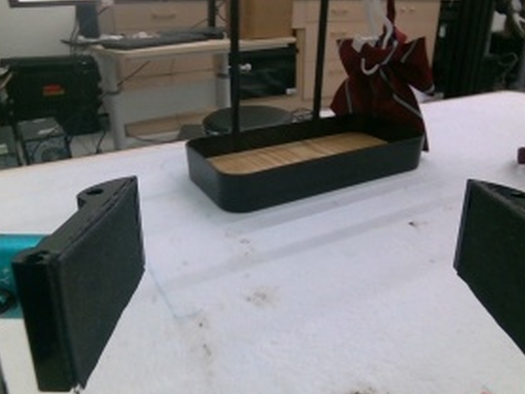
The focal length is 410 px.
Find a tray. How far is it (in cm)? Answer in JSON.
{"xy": [321, 163], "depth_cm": 31.1}
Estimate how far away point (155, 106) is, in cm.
191.7
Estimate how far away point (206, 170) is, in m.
0.307
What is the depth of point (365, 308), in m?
0.203
